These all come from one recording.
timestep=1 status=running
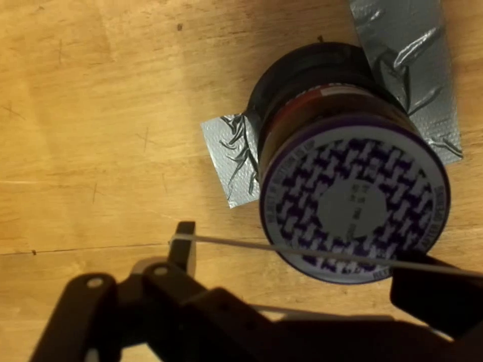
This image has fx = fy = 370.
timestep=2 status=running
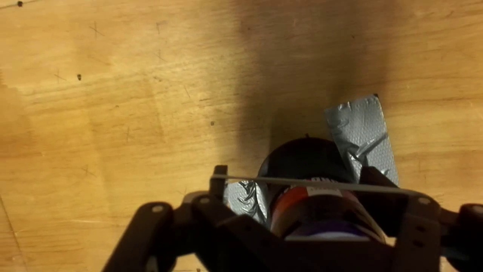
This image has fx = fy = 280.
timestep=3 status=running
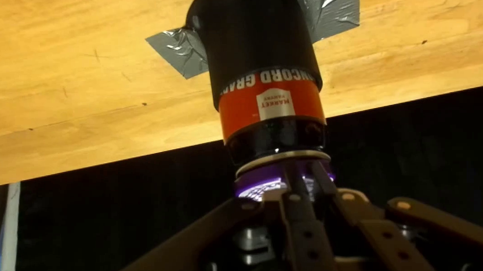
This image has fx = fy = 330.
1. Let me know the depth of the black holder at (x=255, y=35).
Roughly 21.9 centimeters from the viewpoint.
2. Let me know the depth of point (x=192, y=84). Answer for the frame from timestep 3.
Its depth is about 34.5 centimeters.
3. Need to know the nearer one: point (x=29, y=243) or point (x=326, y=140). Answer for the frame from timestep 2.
It looks like point (x=326, y=140) is nearer.
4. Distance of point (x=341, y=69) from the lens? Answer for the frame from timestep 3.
The depth is 36.5 centimeters.
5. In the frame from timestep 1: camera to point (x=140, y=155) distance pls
It's 28.3 centimeters away.
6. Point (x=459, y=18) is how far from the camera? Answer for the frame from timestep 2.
About 22.5 centimeters from the camera.
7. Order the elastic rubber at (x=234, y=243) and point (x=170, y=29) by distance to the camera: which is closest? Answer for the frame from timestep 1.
Point (x=170, y=29), by the look of it.
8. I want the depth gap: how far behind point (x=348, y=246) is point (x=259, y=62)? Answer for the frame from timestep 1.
My estimate is 11.1 centimeters.
